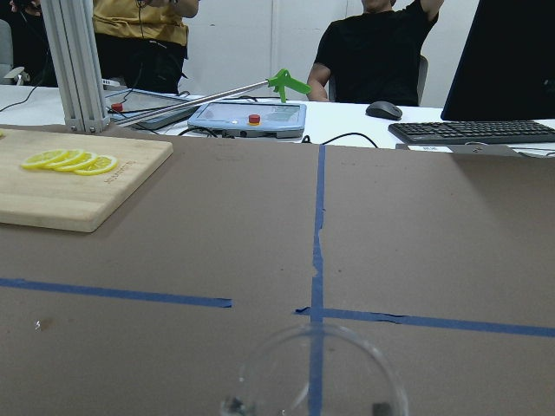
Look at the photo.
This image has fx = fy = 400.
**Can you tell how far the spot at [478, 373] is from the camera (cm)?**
28.4 cm

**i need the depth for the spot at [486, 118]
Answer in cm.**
71.2 cm

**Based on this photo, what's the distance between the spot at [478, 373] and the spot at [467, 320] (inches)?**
2.1 in

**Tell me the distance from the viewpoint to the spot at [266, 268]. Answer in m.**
0.382 m

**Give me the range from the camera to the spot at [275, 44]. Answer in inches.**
94.4 in

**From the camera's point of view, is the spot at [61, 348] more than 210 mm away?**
yep

